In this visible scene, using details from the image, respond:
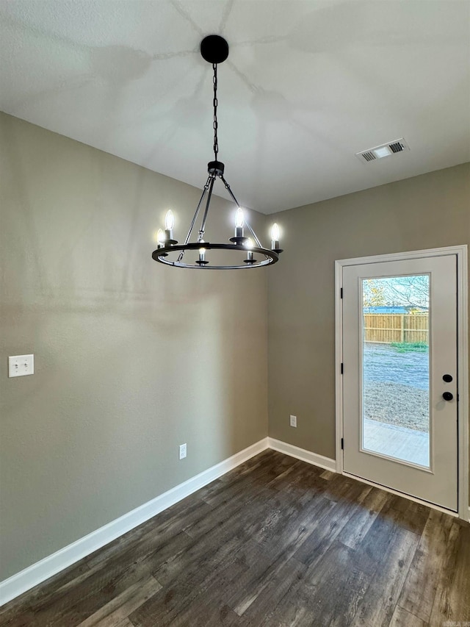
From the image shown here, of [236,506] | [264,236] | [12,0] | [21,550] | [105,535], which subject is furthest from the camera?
[264,236]

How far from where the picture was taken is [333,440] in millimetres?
3033

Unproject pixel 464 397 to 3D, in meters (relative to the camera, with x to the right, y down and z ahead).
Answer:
(1.79, 0.65, 2.32)

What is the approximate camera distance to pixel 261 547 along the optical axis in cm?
206

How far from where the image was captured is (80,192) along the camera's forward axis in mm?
2047

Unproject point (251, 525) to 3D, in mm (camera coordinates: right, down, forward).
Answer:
(126, 1614, 2277)

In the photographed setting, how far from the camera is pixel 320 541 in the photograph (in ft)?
6.95

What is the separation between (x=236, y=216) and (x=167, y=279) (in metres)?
1.45

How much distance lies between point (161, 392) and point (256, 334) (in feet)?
4.42

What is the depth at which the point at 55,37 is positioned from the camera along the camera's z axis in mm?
1280

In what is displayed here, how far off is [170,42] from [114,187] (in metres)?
1.13

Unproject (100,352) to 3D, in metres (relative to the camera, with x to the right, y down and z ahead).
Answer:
(-0.95, 0.28, 2.12)

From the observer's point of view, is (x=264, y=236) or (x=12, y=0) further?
(x=264, y=236)

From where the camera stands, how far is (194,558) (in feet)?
6.48

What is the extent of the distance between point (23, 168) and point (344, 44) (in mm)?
1854

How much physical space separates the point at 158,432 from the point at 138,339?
2.63 feet

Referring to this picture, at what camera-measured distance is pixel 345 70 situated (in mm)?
1465

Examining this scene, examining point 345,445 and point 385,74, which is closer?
point 385,74

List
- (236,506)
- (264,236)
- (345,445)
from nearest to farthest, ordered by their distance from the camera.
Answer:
(236,506)
(345,445)
(264,236)

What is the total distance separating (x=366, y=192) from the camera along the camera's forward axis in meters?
2.82

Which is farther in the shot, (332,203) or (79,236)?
(332,203)

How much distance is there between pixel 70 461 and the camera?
197 centimetres

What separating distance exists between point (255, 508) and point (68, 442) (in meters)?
1.56
